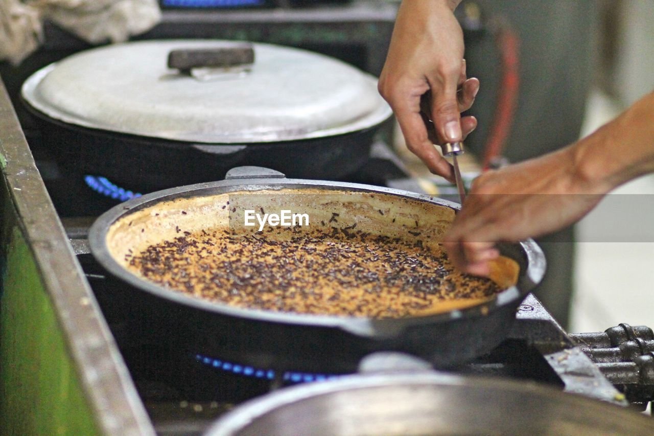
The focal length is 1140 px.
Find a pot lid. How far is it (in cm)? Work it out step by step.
Location: (210, 100)
Edge pixels: (22, 90), (383, 100)
Size in the image = sqrt((383 - 22)^2 + (100 - 90)^2) = 361 px
Physical size ≈ 30.7 cm
Depth = focal length * physical size / size in the image = 1140 * 30.7 / 361 = 96.9 cm
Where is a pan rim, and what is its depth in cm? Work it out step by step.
Location: (298, 319)
Edge pixels: (91, 233), (530, 289)
Size in the image = sqrt((530 - 91)^2 + (289 - 233)^2) = 443 px
Physical size ≈ 25.8 cm
Depth = focal length * physical size / size in the image = 1140 * 25.8 / 443 = 66.4 cm
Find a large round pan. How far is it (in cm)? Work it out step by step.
Location: (298, 328)
Edge pixels: (95, 256), (514, 312)
Size in the image = sqrt((514 - 95)^2 + (312 - 256)^2) = 423 px
Physical size ≈ 23.8 cm
Depth = focal length * physical size / size in the image = 1140 * 23.8 / 423 = 64.1 cm
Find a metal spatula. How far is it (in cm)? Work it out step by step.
Location: (457, 172)
Edge pixels: (451, 142), (462, 203)
Size in the image = sqrt((462 - 451)^2 + (203 - 142)^2) = 62 px
Physical size ≈ 4.4 cm
Depth = focal length * physical size / size in the image = 1140 * 4.4 / 62 = 80.9 cm
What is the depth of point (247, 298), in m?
0.698
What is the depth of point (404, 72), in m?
0.829
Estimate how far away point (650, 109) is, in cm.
63.9
